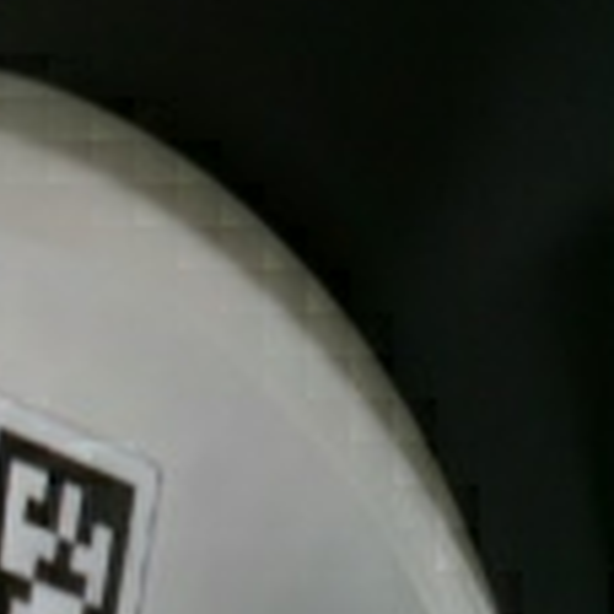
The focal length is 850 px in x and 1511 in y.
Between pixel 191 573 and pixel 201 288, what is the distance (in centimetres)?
3.1

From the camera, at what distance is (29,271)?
0.116 m

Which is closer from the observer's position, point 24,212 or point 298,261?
point 24,212

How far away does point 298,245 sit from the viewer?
0.404 feet

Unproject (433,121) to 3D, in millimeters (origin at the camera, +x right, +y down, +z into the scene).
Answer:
(18, -15, 122)

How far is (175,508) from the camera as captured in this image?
124mm

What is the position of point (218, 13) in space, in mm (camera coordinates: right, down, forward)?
(-12, -22, 116)

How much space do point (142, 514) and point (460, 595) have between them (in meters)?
0.046

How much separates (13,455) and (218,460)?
0.029m

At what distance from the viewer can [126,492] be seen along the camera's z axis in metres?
0.123

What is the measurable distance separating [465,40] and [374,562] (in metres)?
0.045

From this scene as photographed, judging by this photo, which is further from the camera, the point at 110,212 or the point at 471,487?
the point at 471,487

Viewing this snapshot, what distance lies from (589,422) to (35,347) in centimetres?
8.3

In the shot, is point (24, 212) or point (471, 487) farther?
point (471, 487)

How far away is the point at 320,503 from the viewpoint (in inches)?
4.92

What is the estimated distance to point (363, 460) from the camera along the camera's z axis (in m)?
0.112

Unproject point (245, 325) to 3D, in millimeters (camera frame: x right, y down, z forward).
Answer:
(-8, 1, 108)

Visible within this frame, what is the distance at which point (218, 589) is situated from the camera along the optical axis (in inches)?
5.00

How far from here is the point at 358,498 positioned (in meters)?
0.113

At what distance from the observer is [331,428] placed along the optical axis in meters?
0.111
